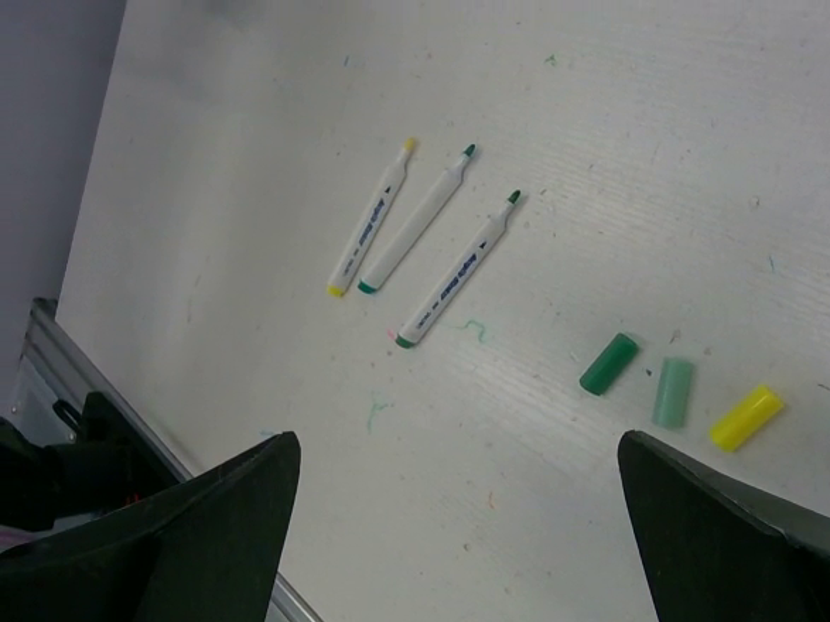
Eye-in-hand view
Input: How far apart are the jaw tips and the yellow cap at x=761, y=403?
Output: 14.3 centimeters
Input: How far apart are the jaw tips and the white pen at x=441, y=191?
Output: 19.8 centimeters
